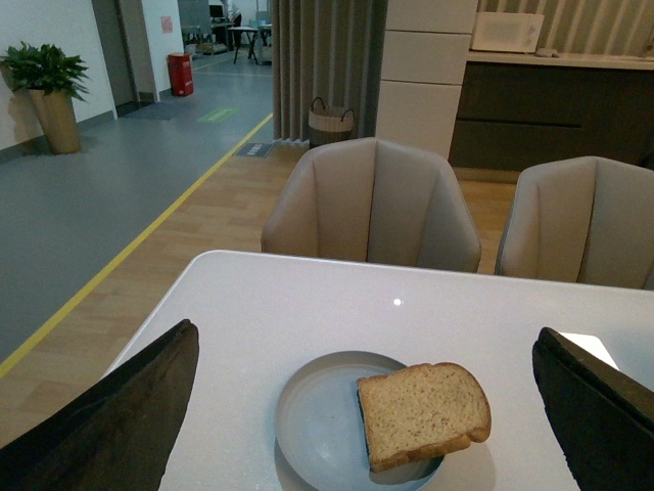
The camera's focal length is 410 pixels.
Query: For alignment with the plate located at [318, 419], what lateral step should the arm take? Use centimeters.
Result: Roughly 1.8 cm to the left for the plate located at [318, 419].
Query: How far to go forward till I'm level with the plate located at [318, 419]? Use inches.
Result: The plate located at [318, 419]: 9.4 in.
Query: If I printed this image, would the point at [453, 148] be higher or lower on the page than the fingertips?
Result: The point at [453, 148] is higher in the image.
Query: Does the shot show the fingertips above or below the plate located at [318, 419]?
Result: The fingertips appear above the plate located at [318, 419] in the shot.
